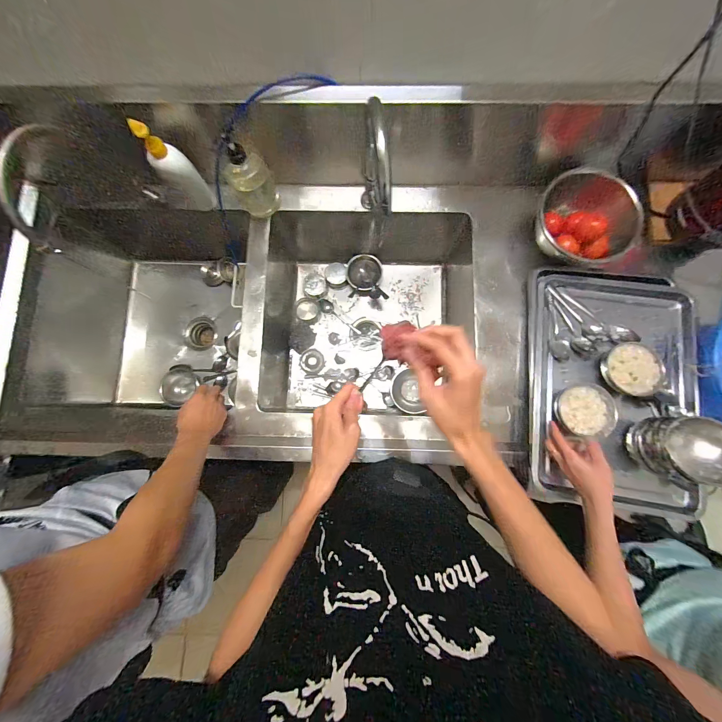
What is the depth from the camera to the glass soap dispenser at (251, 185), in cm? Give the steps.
Edges: (229, 143), (271, 216)
Real size across the line of sight: about 19.0 cm
Apparent size = sqrt((271 - 229)^2 + (216 - 143)^2) = 84 px
Focal length: about 300 px
Depth = focal length * real size / apparent size = 300 * 19.0 / 84 = 67.9 cm
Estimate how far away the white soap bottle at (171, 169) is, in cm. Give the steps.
Edges: (135, 119), (202, 211)
Real size across the line of sight: about 24.7 cm
Apparent size = sqrt((202 - 135)^2 + (211 - 119)^2) = 114 px
Depth = focal length * real size / apparent size = 300 * 24.7 / 114 = 65.0 cm
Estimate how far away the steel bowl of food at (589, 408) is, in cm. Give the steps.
Edges: (554, 411), (617, 411)
Real size across the line of sight: about 13.0 cm
Apparent size = 617 - 554 = 63 px
Depth = focal length * real size / apparent size = 300 * 13.0 / 63 = 61.9 cm
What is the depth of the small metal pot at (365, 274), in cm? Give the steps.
Edges: (370, 254), (370, 298)
Real size across the line of sight: about 13.9 cm
Apparent size = 298 - 254 = 44 px
Depth = focal length * real size / apparent size = 300 * 13.9 / 44 = 94.8 cm
